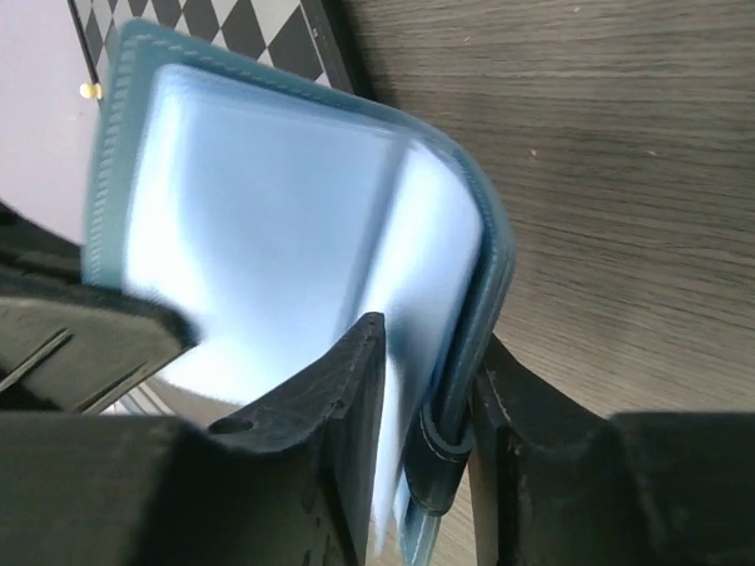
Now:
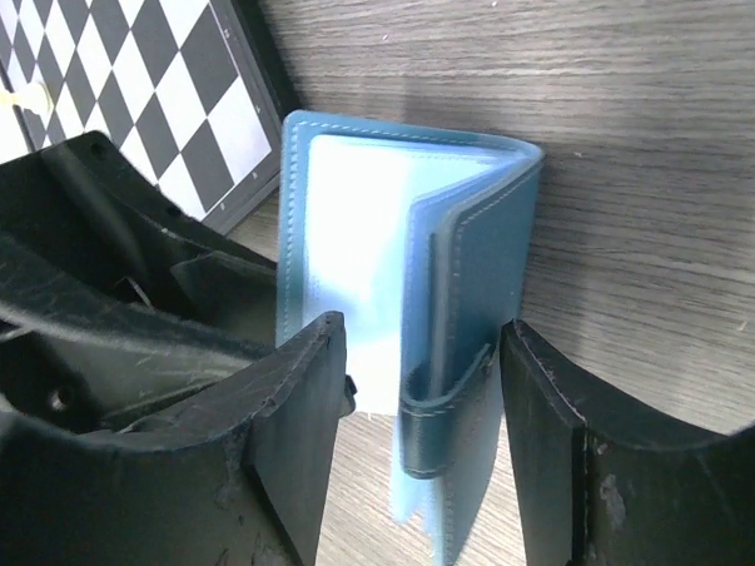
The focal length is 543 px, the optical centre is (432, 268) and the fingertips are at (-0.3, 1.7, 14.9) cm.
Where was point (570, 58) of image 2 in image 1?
[649, 61]
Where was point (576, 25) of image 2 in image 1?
[657, 31]
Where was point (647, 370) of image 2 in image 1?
[709, 362]
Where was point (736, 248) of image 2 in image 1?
out of view
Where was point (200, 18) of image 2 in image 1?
[290, 18]
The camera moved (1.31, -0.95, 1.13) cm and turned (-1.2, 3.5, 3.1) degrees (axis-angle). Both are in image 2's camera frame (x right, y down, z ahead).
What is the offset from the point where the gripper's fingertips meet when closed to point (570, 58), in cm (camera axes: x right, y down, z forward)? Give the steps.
Same point in image 1: (649, 61)
Lens distortion: small
Without the rotation = (649, 61) rotated by (1.2, -3.5, -3.1) degrees = (602, 42)
Disparity in x = 602 - 570 = 32 px
Pixels from centre = 602 - 432 = 170 px
Depth = (focal length * move right - pixels from centre * move ahead) / disparity = (543 * 1.31 - 170 * 1.13) / 32 = (711.33 - 192.1) / 32 = 519.23 / 32 = 16.2 cm
Right of the camera = (x - centre x) * depth / focal length = (570 - 432) * 16.2 / 543 = 4.1 cm
Down from the camera = (y - centre y) * depth / focal length = (58 - 268) * 16.2 / 543 = -6.3 cm
Offset = (right, down, depth) - fingertips = (4.1, -6.3, 16.2) - (-0.3, 1.7, 14.9) = (4.4, -8.0, 1.3) cm
Between the fingers? no
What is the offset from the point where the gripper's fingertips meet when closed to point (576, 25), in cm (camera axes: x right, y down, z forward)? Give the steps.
Same point in image 1: (657, 31)
Lens distortion: small
Without the rotation = (657, 31) rotated by (1.2, -3.5, -3.1) degrees = (608, 12)
Disparity in x = 608 - 576 = 32 px
Pixels from centre = 608 - 432 = 176 px
Depth = (focal length * move right - pixels from centre * move ahead) / disparity = (543 * 1.31 - 176 * 1.13) / 32 = (711.33 - 198.88) / 32 = 512.45 / 32 = 16.0 cm
Right of the camera = (x - centre x) * depth / focal length = (576 - 432) * 16.0 / 543 = 4.2 cm
Down from the camera = (y - centre y) * depth / focal length = (25 - 268) * 16.0 / 543 = -7.2 cm
Offset = (right, down, depth) - fingertips = (4.2, -7.2, 16.0) - (-0.3, 1.7, 14.9) = (4.5, -8.9, 1.1) cm
Between the fingers? no
